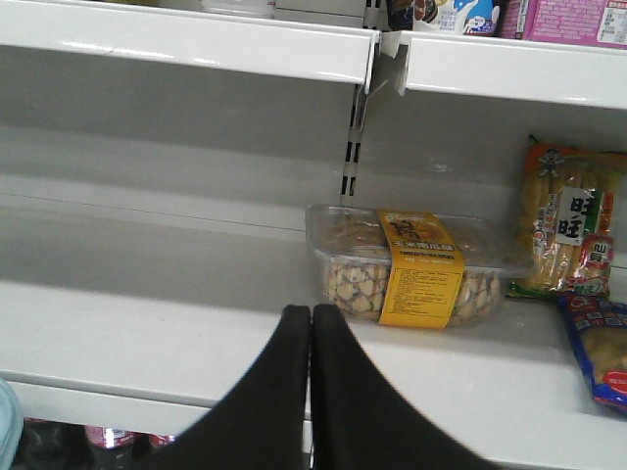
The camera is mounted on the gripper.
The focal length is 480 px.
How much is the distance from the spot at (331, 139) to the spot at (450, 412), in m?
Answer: 0.383 m
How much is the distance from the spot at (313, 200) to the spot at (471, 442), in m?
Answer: 0.392 m
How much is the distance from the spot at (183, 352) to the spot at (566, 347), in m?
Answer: 0.403 m
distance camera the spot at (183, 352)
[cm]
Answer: 46.0 cm
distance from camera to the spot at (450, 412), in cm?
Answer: 41.6 cm
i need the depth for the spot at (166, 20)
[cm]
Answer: 29.3 cm
